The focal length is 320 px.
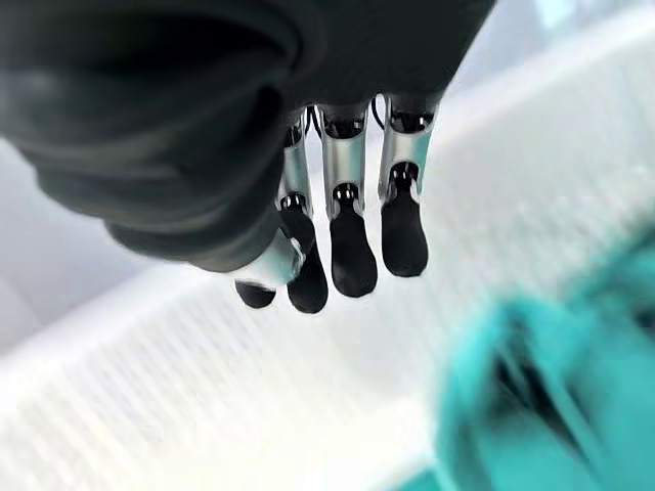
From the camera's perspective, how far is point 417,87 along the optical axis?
0.069 meters

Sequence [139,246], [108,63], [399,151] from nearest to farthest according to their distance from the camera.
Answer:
[108,63]
[139,246]
[399,151]

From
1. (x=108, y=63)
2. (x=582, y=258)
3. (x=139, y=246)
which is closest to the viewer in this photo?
(x=108, y=63)

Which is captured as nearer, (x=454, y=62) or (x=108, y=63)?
(x=108, y=63)

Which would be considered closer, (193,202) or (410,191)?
(193,202)

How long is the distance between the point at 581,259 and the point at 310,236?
233 mm

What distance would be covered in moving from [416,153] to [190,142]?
0.319 feet

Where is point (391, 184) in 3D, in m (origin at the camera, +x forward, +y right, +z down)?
(0.124, 0.031, -0.029)

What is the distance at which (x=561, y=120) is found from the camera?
0.856 feet

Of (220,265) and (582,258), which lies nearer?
(220,265)

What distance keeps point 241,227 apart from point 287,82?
0.084ft

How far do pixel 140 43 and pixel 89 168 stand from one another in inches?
0.65

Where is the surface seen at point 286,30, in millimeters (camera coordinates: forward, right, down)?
(44, -3, -31)

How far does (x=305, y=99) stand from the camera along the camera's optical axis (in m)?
0.060

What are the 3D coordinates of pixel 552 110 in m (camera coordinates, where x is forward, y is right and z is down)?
(0.263, 0.194, -0.122)

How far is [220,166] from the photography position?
0.049 meters

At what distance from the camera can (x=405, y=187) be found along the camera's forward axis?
0.122 metres

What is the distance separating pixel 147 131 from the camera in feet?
0.128

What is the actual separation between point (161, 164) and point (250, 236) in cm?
2.4

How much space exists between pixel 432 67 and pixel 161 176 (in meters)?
0.053

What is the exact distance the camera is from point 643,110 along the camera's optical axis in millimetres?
259

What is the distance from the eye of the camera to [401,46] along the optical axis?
0.055 m

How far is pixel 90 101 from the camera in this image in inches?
1.37
